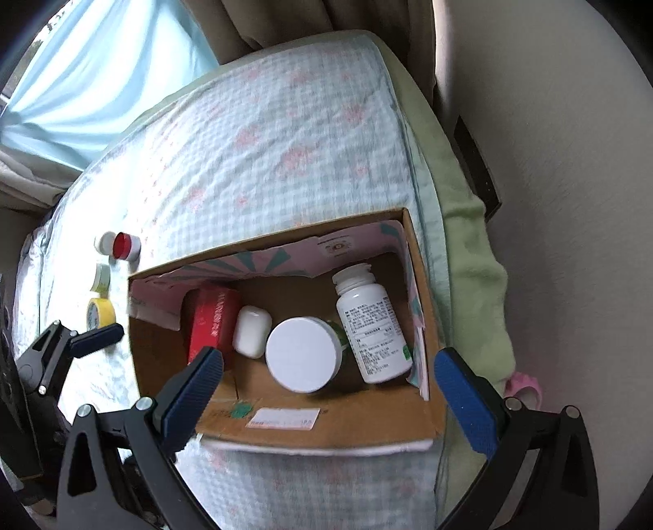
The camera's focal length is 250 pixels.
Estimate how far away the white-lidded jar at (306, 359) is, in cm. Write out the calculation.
True span: about 6.8 cm
Opposite edges: (286, 319), (321, 388)
Span in the image = sqrt((321 - 286)^2 + (388 - 319)^2) = 77 px
Distance from the camera = focal length * true span / span in the image = 250 * 6.8 / 77 = 22.1 cm
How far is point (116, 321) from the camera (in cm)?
36.9
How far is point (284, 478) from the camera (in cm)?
23.9
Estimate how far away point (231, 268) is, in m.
0.239
